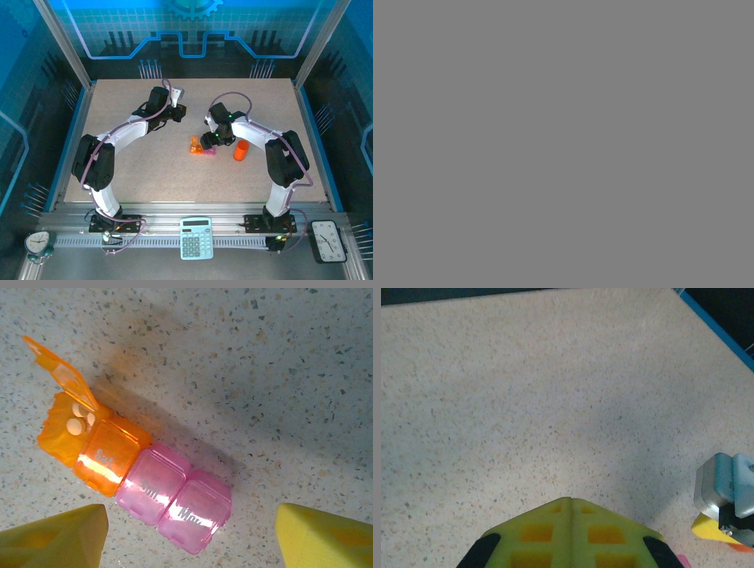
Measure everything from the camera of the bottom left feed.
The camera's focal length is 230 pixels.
the containers located at (146, 486) L/R of the gripper: left
the containers located at (146, 486) along-axis offset from fingertips: 1.1 inches
